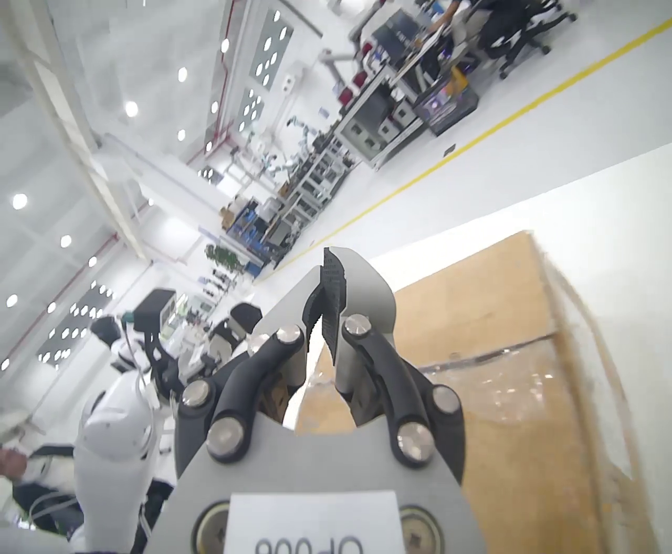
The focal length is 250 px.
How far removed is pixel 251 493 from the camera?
0.05m

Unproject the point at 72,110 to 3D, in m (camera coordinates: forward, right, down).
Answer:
(3.264, -3.589, -2.276)

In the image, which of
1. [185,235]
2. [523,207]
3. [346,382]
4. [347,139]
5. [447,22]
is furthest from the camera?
[185,235]

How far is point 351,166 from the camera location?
17.708 ft

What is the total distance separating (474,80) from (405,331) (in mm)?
3773

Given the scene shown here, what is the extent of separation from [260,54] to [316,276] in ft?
24.01

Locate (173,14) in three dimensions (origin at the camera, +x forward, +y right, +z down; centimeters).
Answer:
(364.5, -243.3, -408.2)

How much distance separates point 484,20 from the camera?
2221 mm

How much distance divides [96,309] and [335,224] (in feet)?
20.31

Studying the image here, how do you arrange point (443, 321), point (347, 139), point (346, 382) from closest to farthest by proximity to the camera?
point (346, 382) < point (443, 321) < point (347, 139)

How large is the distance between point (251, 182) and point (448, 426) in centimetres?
685.6

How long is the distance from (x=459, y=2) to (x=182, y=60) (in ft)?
15.67

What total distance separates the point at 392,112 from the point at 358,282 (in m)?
3.79

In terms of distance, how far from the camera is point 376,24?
2.89 m

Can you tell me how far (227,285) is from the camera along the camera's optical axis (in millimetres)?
6353

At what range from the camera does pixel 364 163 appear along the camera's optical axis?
490.2 cm

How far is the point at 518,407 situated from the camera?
0.15 m

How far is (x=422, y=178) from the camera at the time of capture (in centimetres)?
243.2

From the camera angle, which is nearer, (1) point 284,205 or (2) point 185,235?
(1) point 284,205

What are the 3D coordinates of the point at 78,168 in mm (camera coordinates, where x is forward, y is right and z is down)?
(4301, -4486, -1871)

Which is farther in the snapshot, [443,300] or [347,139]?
[347,139]

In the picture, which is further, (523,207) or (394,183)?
(394,183)

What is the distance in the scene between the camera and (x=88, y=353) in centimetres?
525.0
